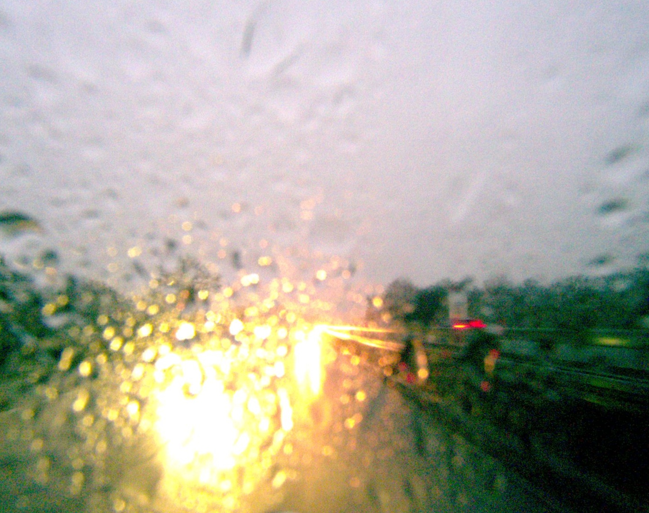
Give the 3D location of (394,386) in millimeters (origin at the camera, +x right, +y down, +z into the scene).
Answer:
(1816, 3398, 10422)

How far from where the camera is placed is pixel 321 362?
55.0ft

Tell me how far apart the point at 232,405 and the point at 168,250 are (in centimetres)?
3591

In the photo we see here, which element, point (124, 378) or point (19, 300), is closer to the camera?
point (124, 378)

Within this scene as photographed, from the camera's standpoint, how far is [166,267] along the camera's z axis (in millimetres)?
42759

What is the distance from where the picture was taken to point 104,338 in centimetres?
5613

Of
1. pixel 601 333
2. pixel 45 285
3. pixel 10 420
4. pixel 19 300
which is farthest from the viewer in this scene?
pixel 45 285

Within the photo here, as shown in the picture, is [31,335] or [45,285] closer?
[31,335]

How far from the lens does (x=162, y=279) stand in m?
41.6

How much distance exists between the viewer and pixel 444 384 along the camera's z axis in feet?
32.3

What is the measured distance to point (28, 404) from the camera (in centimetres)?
853

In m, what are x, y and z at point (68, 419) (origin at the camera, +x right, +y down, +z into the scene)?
(-4.91, 3.07, 6.98)

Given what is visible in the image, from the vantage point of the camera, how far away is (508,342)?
22.7ft

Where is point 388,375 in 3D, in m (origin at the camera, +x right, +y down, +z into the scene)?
(1.90, 3.57, 11.98)

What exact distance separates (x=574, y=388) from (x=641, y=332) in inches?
1250

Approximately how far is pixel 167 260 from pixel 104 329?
23.3 metres

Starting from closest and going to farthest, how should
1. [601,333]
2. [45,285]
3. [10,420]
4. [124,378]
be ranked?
1. [10,420]
2. [124,378]
3. [601,333]
4. [45,285]

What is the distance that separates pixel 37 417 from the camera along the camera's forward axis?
6.76 m

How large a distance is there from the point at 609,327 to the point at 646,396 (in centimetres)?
3586

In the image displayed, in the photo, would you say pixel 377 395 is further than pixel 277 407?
Yes

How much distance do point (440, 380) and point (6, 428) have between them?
9511mm

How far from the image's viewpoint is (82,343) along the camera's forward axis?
5019 cm

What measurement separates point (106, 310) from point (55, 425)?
57.6 m
